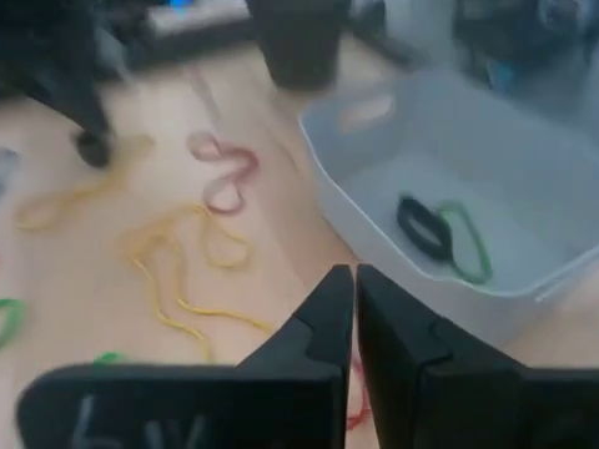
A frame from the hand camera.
> The spot at <322, 26>: how much farther than the spot at <51, 48>?
0.153m
> How far does the spot at <506, 131> lie from the point of view of this shot?
0.290m
> Okay, the spot at <165, 104> versus the spot at <151, 256>: which one's closer to the camera?
the spot at <151, 256>
> Say which is nearer to the lens: the spot at <29, 195> or the spot at <401, 383>.
the spot at <401, 383>
> What is the true 3D distance from the spot at <51, 48> to the spot at <151, 256>?
0.159m
